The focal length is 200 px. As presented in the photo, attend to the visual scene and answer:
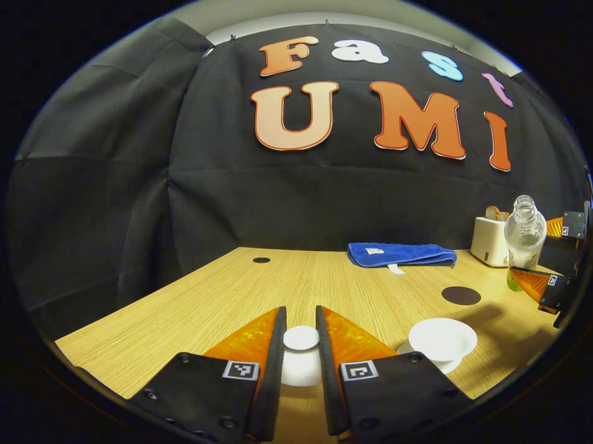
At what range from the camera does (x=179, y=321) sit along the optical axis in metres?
0.238

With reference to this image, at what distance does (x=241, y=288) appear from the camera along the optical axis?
399mm

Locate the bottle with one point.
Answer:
(522, 237)

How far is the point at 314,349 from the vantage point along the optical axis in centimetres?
9.2

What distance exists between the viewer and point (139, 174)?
463 mm

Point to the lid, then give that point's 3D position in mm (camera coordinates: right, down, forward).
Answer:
[301,354], at (2, 86, 88)

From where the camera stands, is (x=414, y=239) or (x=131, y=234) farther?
(x=414, y=239)

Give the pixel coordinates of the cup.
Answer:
(442,339)

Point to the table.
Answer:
[224,302]

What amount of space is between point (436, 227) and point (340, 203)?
38.0cm

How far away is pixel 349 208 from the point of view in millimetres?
643

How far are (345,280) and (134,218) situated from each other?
65.3cm

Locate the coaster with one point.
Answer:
(461, 295)

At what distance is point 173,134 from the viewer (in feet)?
1.879

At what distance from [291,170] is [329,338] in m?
0.609

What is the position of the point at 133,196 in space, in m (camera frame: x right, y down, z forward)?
(-0.504, -0.094, 0.454)

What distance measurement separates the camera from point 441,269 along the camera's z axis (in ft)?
1.489

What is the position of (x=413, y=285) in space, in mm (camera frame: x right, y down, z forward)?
(279, 171, 388)

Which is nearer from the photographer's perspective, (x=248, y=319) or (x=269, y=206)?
(x=248, y=319)

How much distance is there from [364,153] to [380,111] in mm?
194

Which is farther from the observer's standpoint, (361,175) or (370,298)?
(361,175)

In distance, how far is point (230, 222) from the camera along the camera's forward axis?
0.712m
